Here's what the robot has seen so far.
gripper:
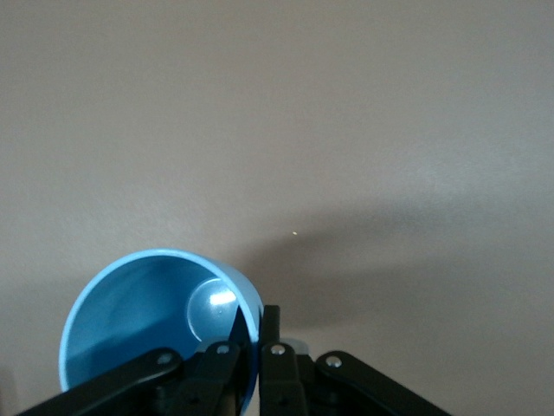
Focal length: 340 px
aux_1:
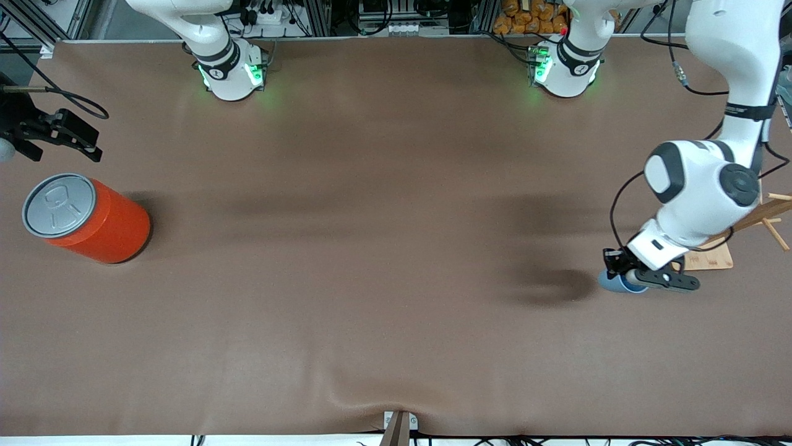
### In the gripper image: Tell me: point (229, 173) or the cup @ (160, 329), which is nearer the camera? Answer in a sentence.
The closer one is the cup @ (160, 329).

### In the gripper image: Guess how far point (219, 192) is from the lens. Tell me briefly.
29 centimeters or so.

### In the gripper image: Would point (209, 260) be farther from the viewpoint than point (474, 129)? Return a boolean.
false

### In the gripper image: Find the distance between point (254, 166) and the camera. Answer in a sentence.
Point (254, 166) sits about 29 centimeters away.

